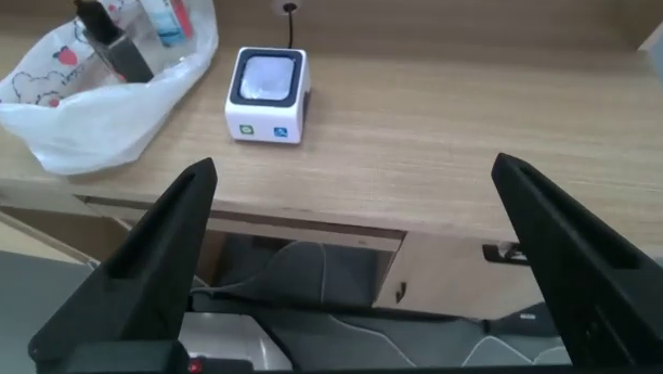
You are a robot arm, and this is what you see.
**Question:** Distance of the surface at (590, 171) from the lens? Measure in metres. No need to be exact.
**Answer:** roughly 0.46 metres

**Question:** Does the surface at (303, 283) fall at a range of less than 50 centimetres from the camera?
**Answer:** no

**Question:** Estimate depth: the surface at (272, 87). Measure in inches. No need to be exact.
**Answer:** roughly 18 inches

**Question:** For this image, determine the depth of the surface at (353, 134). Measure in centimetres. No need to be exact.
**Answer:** roughly 49 centimetres

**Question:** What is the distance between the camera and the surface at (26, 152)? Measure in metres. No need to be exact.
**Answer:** roughly 0.47 metres

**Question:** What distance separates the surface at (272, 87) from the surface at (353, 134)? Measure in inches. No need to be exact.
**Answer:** roughly 5 inches

